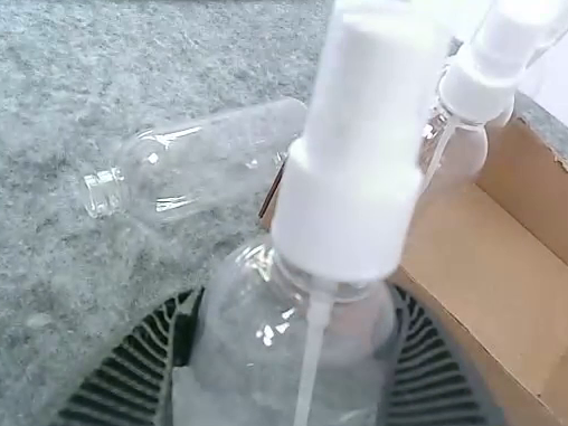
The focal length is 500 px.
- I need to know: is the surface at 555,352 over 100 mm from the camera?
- yes
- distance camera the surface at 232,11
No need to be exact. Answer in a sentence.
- Seen from the camera, the surface at 232,11 lies at a depth of 355 mm.
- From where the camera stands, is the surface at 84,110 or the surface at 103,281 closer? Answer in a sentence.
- Of the surface at 84,110 and the surface at 103,281, the shallower in depth is the surface at 103,281.
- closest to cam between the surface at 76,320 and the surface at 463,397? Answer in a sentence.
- In the comparison between the surface at 76,320 and the surface at 463,397, the closer to the camera is the surface at 463,397.
